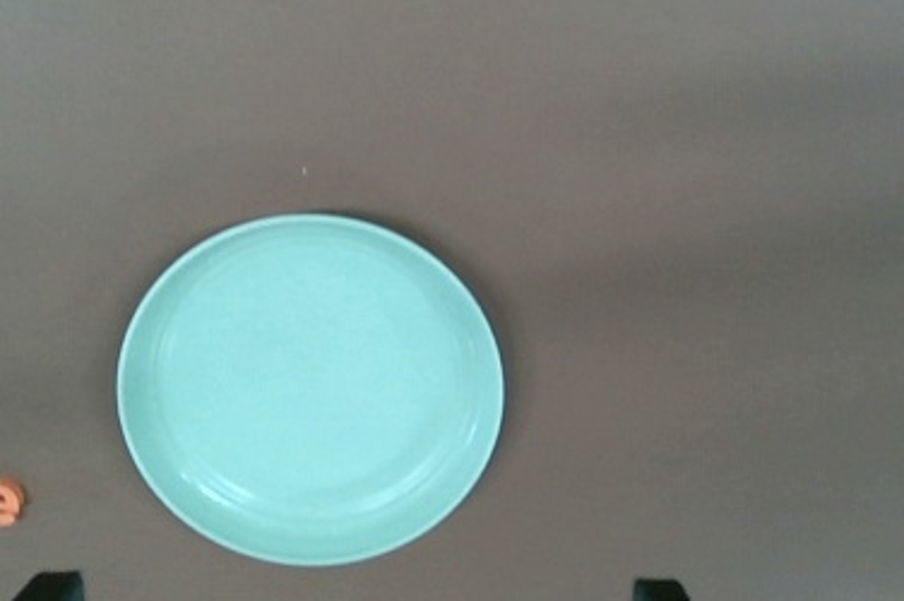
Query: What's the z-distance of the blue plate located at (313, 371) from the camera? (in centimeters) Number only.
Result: 50.0
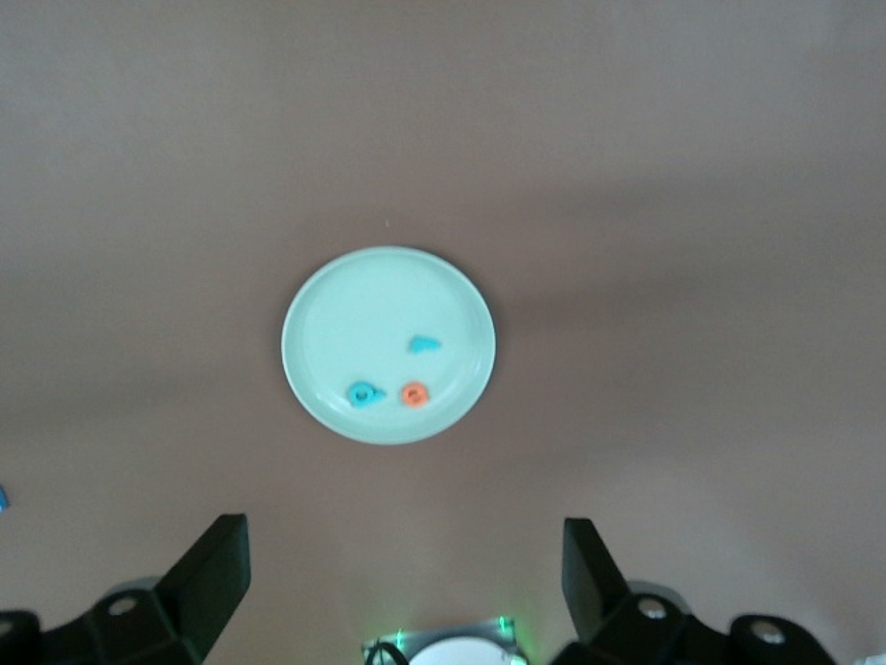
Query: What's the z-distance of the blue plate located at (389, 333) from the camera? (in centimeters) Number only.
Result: 51.8
